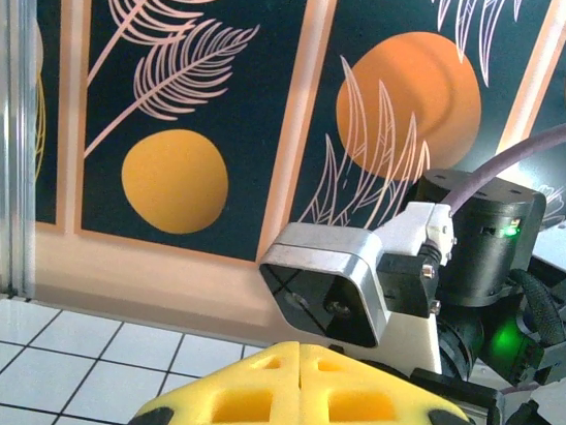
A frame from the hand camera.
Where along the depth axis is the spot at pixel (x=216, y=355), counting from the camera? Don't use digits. six hundred thirty-eight millimetres
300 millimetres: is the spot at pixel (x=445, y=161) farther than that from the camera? yes
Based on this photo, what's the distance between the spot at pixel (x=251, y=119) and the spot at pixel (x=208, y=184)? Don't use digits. one hundred thirty millimetres
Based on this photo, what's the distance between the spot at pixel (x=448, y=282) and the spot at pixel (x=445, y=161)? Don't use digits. five hundred seven millimetres
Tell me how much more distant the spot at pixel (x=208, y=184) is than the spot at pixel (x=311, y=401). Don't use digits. six hundred twenty millimetres
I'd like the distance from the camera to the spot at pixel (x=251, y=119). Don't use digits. six hundred fifty-one millimetres
